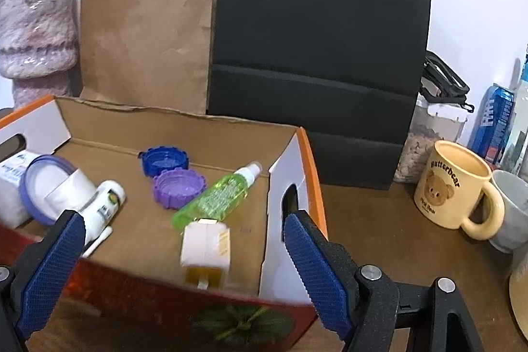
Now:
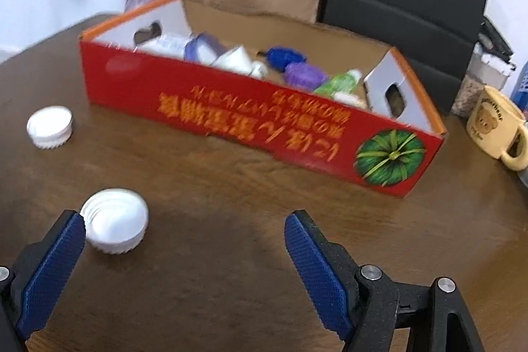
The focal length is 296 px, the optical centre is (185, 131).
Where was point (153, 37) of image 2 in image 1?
[18, 151]
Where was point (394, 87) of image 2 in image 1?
[294, 189]
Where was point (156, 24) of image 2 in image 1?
[21, 135]
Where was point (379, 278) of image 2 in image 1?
on the gripper
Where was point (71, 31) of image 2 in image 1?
out of view
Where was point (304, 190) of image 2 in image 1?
out of view
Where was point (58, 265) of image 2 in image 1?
on the gripper
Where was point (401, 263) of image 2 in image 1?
out of view
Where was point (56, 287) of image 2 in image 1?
on the gripper
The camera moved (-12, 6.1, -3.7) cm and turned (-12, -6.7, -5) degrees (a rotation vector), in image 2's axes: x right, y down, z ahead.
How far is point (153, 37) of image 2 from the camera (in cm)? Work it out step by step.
In image 1: (18, 151)
Lens distortion: too large to triangulate
Depth ≈ 35.6 cm
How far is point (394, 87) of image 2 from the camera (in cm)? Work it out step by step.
In image 1: (294, 189)
Lens distortion: too large to triangulate
Depth ≈ 27.4 cm
